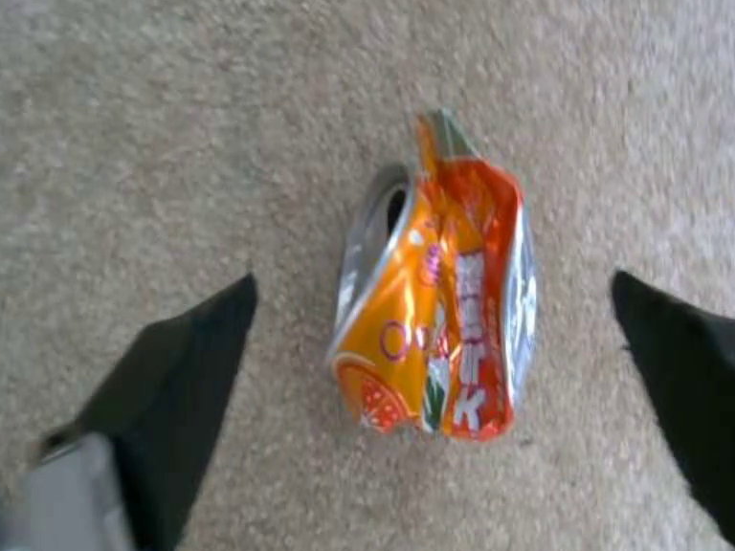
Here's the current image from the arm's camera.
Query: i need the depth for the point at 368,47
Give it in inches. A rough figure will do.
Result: about 7 inches
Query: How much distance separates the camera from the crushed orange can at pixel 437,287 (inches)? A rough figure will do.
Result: about 6 inches
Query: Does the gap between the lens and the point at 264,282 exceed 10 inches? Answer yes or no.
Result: no
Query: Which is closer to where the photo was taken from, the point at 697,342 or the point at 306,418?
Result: the point at 697,342
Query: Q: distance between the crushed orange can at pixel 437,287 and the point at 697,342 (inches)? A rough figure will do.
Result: about 3 inches
